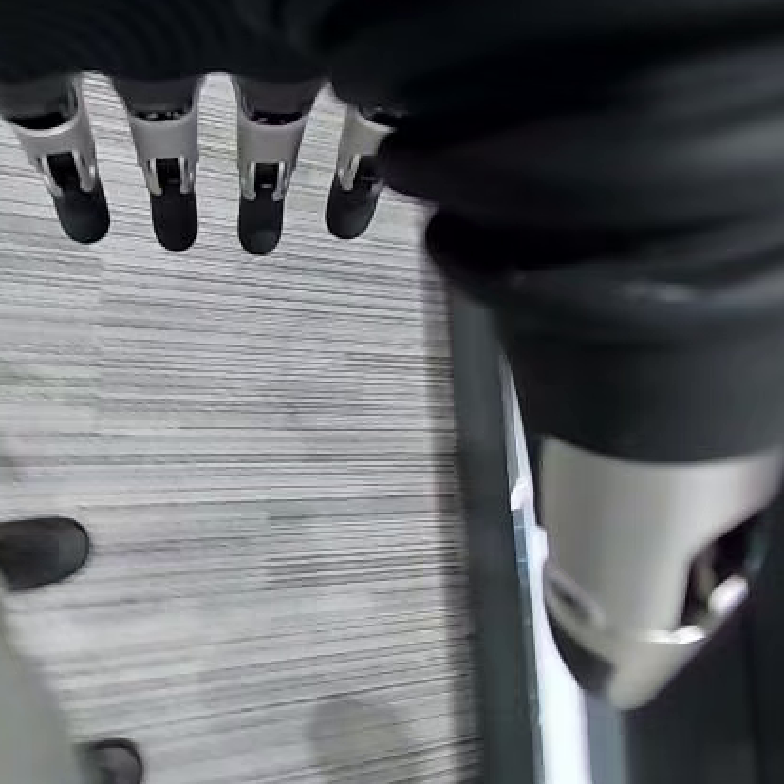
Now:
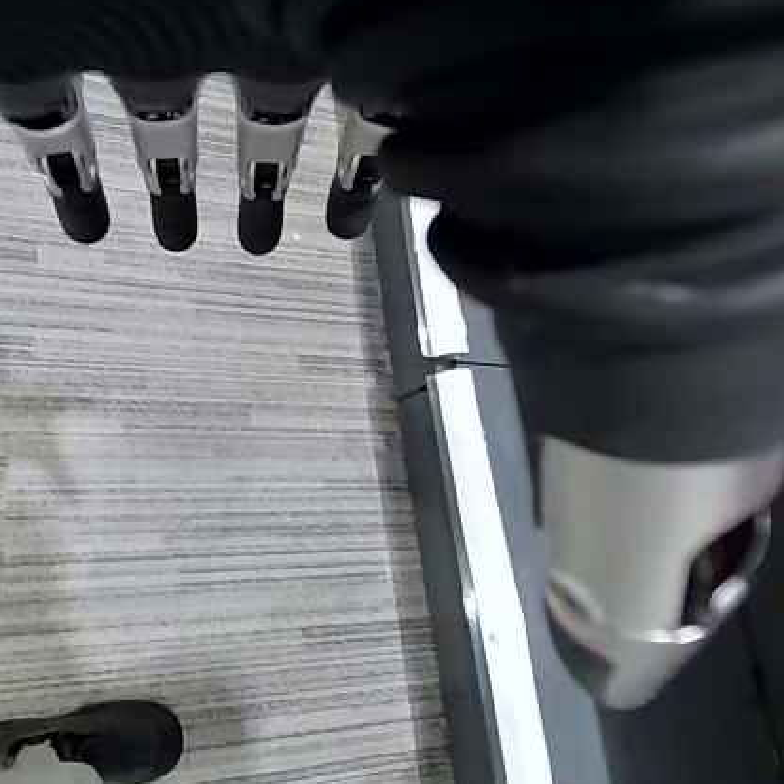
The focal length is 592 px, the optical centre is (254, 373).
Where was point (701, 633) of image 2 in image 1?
on the gripper
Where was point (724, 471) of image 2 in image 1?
on the gripper
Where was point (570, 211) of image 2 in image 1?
on the gripper
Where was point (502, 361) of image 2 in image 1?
hidden
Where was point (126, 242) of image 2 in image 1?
hidden
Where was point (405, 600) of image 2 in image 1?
[432, 344]
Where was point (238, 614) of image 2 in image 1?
[297, 335]
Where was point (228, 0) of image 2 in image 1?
on the gripper
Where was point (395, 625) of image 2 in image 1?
[423, 362]
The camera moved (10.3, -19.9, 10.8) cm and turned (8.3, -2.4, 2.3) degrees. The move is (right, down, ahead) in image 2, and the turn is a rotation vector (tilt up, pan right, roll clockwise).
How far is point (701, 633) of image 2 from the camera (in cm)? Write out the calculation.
Match in image 1: it moves with the camera, so can't triangulate
Estimated depth ≈ 6.3 cm
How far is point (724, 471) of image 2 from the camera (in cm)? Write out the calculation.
Match in image 1: it moves with the camera, so can't triangulate
Estimated depth ≈ 5.2 cm
